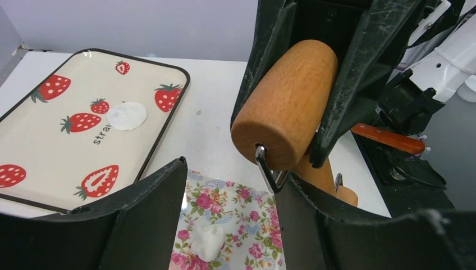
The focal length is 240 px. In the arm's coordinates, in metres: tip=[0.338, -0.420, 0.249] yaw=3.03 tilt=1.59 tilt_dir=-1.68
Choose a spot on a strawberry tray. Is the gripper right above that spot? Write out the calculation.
Strawberry tray: pixel (72, 160)
Spot straight below the gripper: (228, 165)
Error right in the picture ≈ -0.236 m
Error up in the picture ≈ 0.138 m
Picture right, in the arm's axes = (cos(yaw), sin(yaw)) = (cos(3.03), sin(3.03)) = (-0.994, 0.111)
Picture up, in the arm's axes = (-sin(yaw), cos(yaw)) = (-0.111, -0.994)
Move = error right · picture right + error up · picture up = -0.236 · (-0.994, 0.111) + 0.138 · (-0.111, -0.994) = (0.219, -0.163) m
Goal = tip + move = (0.338, -0.420) + (0.219, -0.163) = (0.557, -0.583) m
Distance to move = √(0.219² + (-0.163)²) = 0.273 m
Lined up (within 0.02 m)? 0.273 ≥ 0.02, so no
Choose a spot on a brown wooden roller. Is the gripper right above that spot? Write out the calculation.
Brown wooden roller: pixel (278, 118)
Spot straight below the gripper: (228, 165)
Error right in the picture ≈ 0.012 m
Error up in the picture ≈ -0.024 m (as if seen from straight overhead; perspective puts the point's pixel above the landing spot)
Picture right, in the arm's axes = (cos(yaw), sin(yaw)) = (cos(3.03), sin(3.03)) = (-0.994, 0.111)
Picture up, in the arm's axes = (-sin(yaw), cos(yaw)) = (-0.111, -0.994)
Move = error right · picture right + error up · picture up = 0.012 · (-0.994, 0.111) + (-0.024) · (-0.111, -0.994) = (-0.009, 0.025) m
Goal = tip + move = (0.338, -0.420) + (-0.009, 0.025) = (0.329, -0.395) m
Distance to move = √((-0.009)² + 0.025²) = 0.027 m
Lined up (within 0.02 m)? 0.027 ≥ 0.02, so no
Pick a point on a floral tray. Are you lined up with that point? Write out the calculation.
Floral tray: pixel (223, 203)
Spot straight below the gripper: (228, 165)
Error right in the picture ≈ 0.012 m (as if seen from straight overhead; perspective puts the point's pixel left of the landing spot)
Error up in the picture ≈ 0.083 m (as if seen from straight overhead; perspective puts the point's pixel below the landing spot)
Picture right, in the arm's axes = (cos(yaw), sin(yaw)) = (cos(3.03), sin(3.03)) = (-0.994, 0.111)
Picture up, in the arm's axes = (-sin(yaw), cos(yaw)) = (-0.111, -0.994)
Move = error right · picture right + error up · picture up = 0.012 · (-0.994, 0.111) + 0.083 · (-0.111, -0.994) = (-0.021, -0.081) m
Goal = tip + move = (0.338, -0.420) + (-0.021, -0.081) = (0.317, -0.501) m
Distance to move = √((-0.021)² + (-0.081)²) = 0.084 m
Lined up (within 0.02 m)? 0.084 ≥ 0.02, so no
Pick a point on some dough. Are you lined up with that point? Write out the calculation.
Dough: pixel (126, 115)
Spot straight below the gripper: (228, 165)
Error right in the picture ≈ -0.179 m
Error up in the picture ≈ 0.243 m
Picture right, in the arm's axes = (cos(yaw), sin(yaw)) = (cos(3.03), sin(3.03)) = (-0.994, 0.111)
Picture up, in the arm's axes = (-sin(yaw), cos(yaw)) = (-0.111, -0.994)
Move = error right · picture right + error up · picture up = -0.179 · (-0.994, 0.111) + 0.243 · (-0.111, -0.994) = (0.151, -0.261) m
Goal = tip + move = (0.338, -0.420) + (0.151, -0.261) = (0.489, -0.681) m
Distance to move = √(0.151² + (-0.261)²) = 0.302 m
Lined up (within 0.02 m)? 0.302 ≥ 0.02, so no
